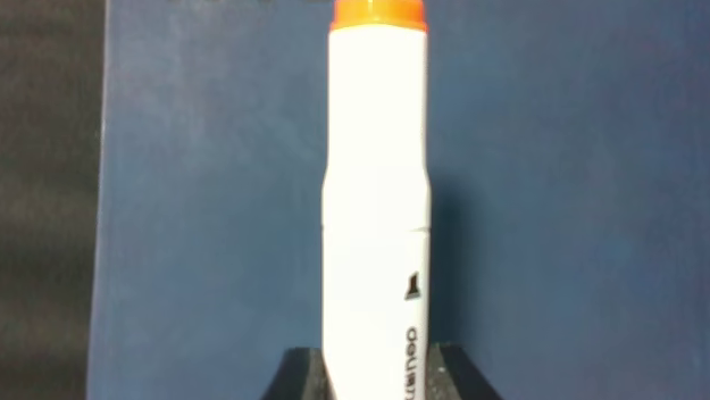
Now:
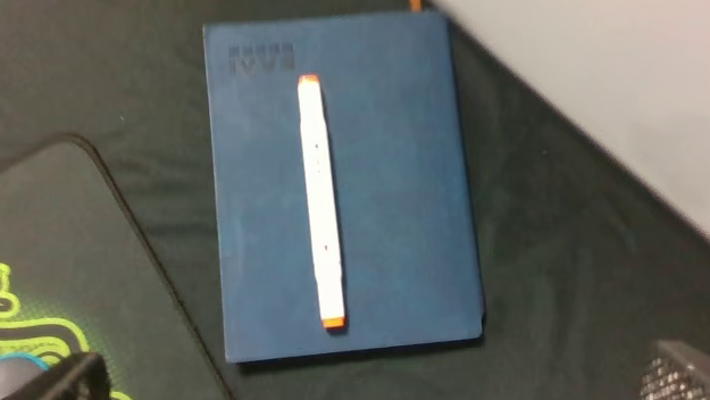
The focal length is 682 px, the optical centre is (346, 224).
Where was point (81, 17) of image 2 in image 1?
out of view
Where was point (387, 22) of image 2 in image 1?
out of view
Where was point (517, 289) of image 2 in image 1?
out of view
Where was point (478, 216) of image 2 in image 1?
out of view
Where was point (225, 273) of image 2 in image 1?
out of view
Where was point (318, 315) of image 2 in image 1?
out of view
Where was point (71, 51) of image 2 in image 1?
out of view
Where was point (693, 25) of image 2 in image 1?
out of view
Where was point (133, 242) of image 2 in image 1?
out of view
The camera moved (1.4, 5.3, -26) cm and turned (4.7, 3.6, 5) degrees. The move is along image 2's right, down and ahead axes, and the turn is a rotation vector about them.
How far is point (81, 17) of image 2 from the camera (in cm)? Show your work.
In image 1: out of view, so can't triangulate
Depth: about 45.6 cm
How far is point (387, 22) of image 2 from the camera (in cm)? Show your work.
In image 1: out of view, so can't triangulate
Depth: about 43.9 cm
